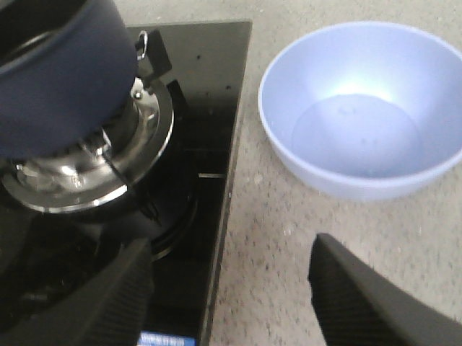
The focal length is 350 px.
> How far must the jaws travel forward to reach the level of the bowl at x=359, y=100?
22.4 cm
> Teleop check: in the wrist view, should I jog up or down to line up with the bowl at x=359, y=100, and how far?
up: 1.3 cm
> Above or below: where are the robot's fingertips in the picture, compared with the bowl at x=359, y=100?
below
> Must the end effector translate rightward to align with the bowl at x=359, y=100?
yes
